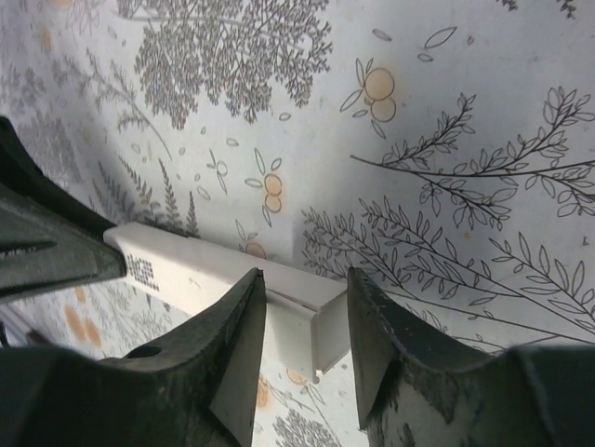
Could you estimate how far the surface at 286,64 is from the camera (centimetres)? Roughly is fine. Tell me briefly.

The distance from the camera to the surface at 286,64 is 15 cm.

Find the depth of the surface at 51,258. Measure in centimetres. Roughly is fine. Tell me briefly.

From the lens, the surface at 51,258 is about 21 cm away.

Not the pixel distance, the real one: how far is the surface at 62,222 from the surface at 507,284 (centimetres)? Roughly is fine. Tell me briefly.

A string stretched from the surface at 62,222 to the surface at 507,284 would measure 21 cm.

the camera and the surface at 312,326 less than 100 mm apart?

no

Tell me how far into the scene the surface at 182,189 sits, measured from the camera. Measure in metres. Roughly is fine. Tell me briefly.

From the viewpoint of this photo, the surface at 182,189 is 0.21 m away.

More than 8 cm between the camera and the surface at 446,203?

yes

